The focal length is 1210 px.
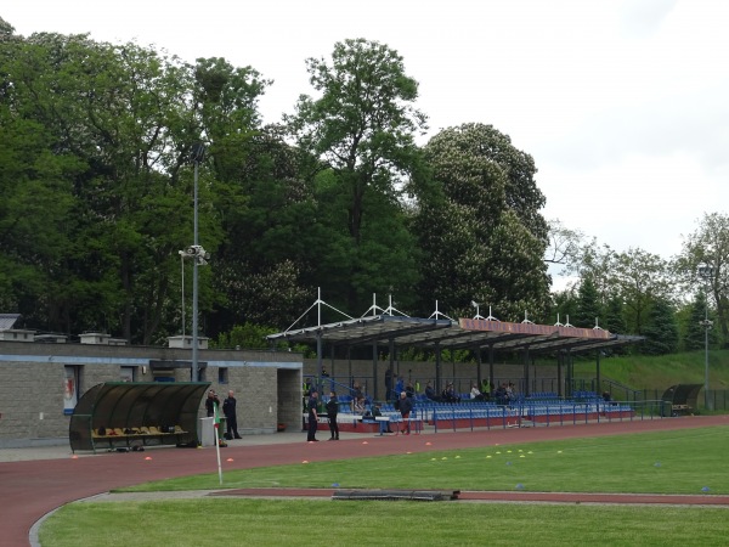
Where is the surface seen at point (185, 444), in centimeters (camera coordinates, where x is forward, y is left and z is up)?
(4047, 602, -573)

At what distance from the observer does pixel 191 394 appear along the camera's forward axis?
40250mm

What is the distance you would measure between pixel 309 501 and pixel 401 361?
48782mm

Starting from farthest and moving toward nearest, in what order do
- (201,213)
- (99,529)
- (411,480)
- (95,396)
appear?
(201,213) → (95,396) → (411,480) → (99,529)

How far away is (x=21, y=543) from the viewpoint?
51.9 feet

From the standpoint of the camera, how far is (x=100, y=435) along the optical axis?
122ft

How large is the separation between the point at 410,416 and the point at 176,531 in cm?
3547

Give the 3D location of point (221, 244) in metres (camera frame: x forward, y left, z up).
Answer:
(75.94, 8.99, 1.80)

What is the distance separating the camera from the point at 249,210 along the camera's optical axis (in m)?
72.7

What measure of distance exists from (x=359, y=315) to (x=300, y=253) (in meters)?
5.50

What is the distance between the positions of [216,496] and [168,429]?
19.2 metres

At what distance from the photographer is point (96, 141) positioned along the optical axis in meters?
65.0

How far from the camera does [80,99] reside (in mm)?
62594

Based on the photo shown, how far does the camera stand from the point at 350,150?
3051 inches

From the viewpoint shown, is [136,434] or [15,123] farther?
[15,123]

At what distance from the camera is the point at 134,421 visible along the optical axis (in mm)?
39031

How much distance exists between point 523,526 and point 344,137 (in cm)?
6182

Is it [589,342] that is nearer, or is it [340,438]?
[340,438]

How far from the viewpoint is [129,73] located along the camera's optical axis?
207 ft

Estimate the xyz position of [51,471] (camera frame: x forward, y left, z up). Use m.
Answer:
(29.34, 7.61, -4.81)

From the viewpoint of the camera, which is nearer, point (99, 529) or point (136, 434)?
point (99, 529)

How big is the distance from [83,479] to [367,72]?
173 feet

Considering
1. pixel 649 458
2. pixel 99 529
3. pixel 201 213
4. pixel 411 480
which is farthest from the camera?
pixel 201 213
